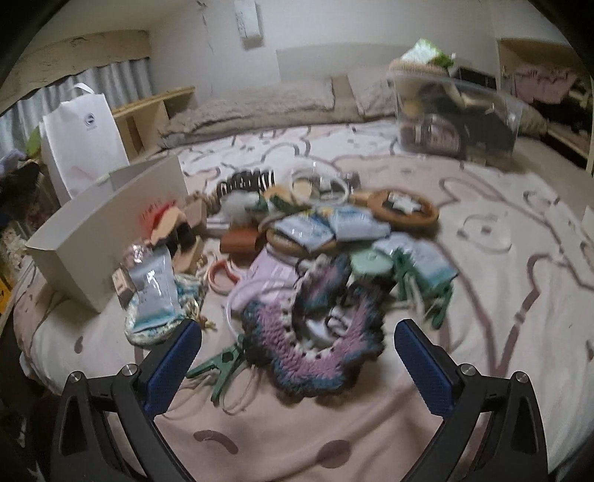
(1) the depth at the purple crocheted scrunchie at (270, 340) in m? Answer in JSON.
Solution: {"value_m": 0.145}
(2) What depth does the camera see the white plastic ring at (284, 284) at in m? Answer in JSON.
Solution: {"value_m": 0.219}
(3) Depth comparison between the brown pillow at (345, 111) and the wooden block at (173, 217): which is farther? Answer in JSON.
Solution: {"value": "brown pillow"}
